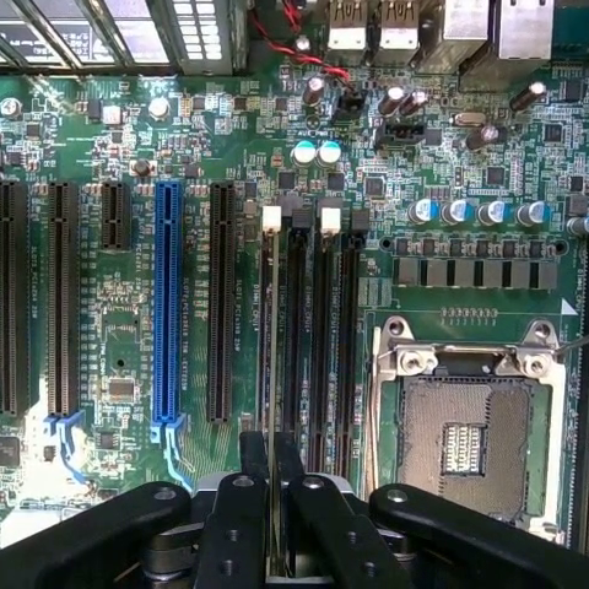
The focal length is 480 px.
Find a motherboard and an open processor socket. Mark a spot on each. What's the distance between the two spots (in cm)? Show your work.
Motherboard: at (146, 333), depth ≈ 19.2 cm
Open processor socket: at (464, 430), depth ≈ 18.7 cm
Difference across the image ≈ 13.0 cm
Depth difference = 19.2 - 18.7 = 0.5 cm
Distance = √(difference across the image² + depth difference²) = √(13.0² + 0.5²) = 13.0 cm
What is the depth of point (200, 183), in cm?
18.8
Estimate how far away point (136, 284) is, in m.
0.191
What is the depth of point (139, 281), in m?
0.191
